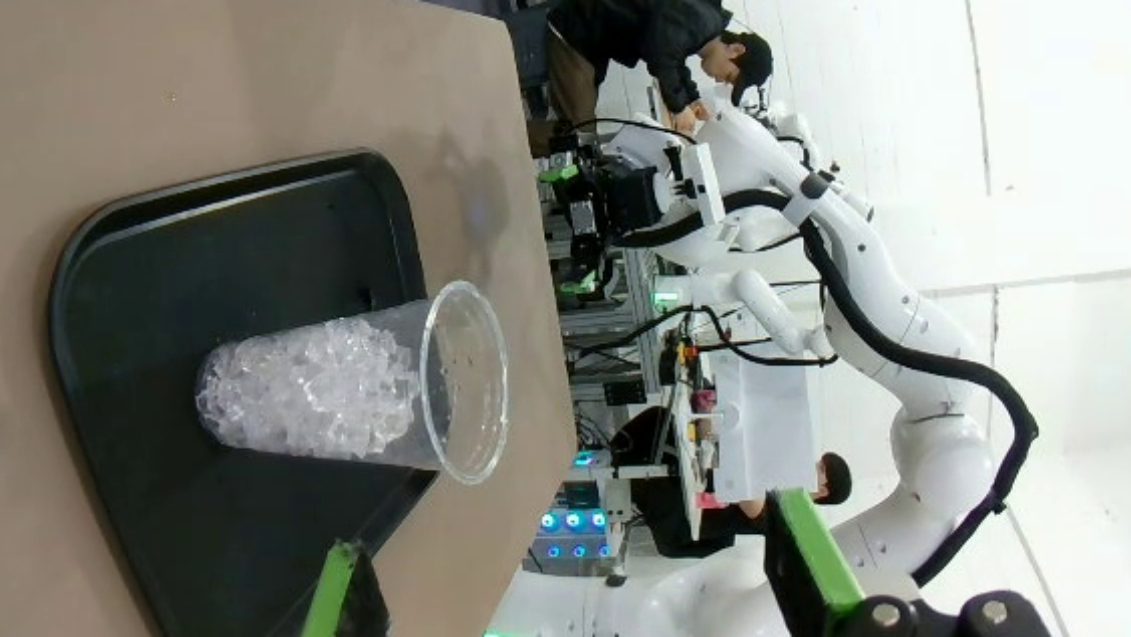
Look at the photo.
- Someone sees this photo reflected in a mirror. Which half, right or left, should they look at to find the part of the tray @ (191, 268)?
- Right
- If you stood in front of the camera facing into its lens, which hand would be on the side of the tray @ (191, 268): left or right?
- Right
- Suppose the right side of the image were blacked out. Would the ice @ (330, 388) be hidden?
- No
